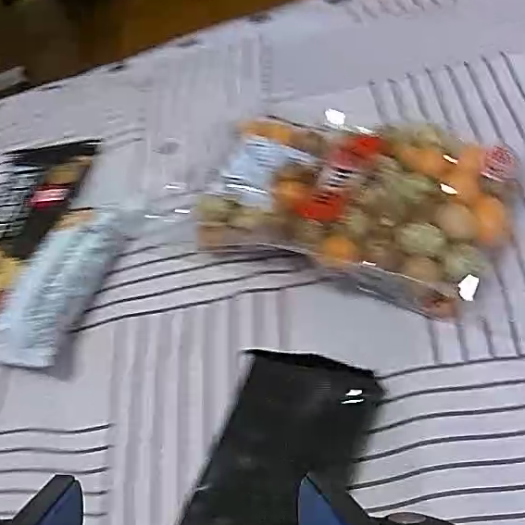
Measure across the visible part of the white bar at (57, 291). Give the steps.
True span ≈ 9.8 cm
Opposite edges: (4, 366), (118, 206)
Span in pixels = √((118 - 4)² + (366 - 206)²) = 196 px
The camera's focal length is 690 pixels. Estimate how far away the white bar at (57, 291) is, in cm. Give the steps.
Depth = focal length · true span / span in pixels = 690 · 9.8 / 196 = 34.5 cm
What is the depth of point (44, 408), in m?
0.311
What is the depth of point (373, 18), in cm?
39.9
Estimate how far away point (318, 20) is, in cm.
41.9
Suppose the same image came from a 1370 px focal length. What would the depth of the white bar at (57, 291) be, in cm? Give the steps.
Depth = focal length · true span / span in pixels = 1370 · 9.8 / 196 = 68.5 cm
